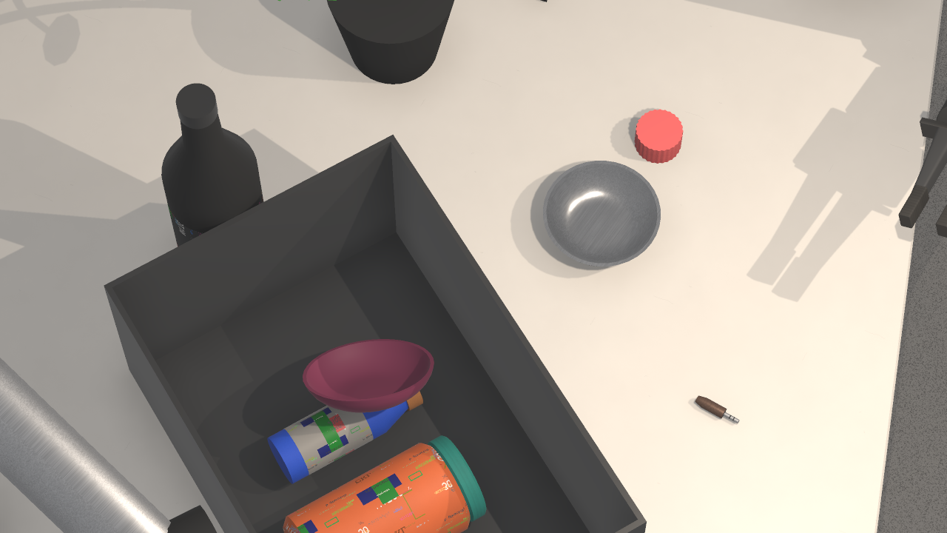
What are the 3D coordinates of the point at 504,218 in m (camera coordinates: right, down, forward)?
(0.027, -0.041, 2.296)

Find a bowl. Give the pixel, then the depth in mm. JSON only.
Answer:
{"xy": [368, 374], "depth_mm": 2197}

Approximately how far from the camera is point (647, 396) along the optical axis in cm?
222.7

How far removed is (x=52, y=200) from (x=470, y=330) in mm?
388

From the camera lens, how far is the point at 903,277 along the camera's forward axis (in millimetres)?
2273

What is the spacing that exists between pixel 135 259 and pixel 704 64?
528 millimetres

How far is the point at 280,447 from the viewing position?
84.99 inches

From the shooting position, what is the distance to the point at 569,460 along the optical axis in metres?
2.114

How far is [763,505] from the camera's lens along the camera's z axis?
86.06 inches

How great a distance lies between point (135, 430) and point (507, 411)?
30.8 cm

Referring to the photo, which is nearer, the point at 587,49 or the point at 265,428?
the point at 265,428

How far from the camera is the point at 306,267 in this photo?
224.7 centimetres

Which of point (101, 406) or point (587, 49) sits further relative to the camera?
point (587, 49)

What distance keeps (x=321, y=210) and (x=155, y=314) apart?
0.520ft

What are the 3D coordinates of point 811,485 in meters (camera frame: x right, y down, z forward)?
(0.278, 0.179, 2.193)

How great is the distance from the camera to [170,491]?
219.1 centimetres

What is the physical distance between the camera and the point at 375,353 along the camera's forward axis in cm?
220.6
